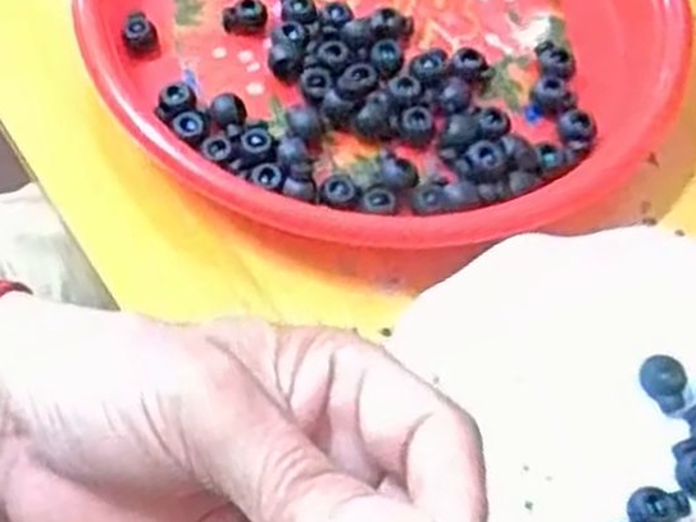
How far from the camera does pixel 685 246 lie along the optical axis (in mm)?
393

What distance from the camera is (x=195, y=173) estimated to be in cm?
38.1

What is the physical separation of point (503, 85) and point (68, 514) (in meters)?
0.28

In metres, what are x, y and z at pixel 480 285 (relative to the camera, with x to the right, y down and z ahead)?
(0.047, 0.009, 0.383)

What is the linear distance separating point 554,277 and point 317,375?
161 millimetres

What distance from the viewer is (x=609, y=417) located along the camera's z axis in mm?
378

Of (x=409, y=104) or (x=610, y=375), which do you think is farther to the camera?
(x=409, y=104)

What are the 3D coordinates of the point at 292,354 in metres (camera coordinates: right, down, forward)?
(-0.014, 0.023, 0.255)

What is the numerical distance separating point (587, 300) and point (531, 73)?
4.56 inches

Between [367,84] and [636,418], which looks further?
[367,84]

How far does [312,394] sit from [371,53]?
0.22 m

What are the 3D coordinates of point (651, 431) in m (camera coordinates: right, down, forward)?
(0.105, 0.059, 0.375)

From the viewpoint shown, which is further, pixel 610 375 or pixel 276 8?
pixel 276 8

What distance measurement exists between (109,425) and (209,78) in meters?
0.24

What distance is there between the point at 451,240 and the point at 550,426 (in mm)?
74

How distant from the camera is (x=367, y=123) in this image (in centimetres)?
42.2

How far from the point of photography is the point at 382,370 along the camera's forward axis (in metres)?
0.25

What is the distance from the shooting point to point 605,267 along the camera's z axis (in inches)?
15.40

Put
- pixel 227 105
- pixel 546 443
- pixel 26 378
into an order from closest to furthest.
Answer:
pixel 26 378, pixel 546 443, pixel 227 105

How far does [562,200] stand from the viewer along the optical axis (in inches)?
15.65

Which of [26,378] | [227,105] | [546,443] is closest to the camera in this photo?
[26,378]

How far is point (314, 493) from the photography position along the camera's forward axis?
21.3cm

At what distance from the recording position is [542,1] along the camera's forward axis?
480mm
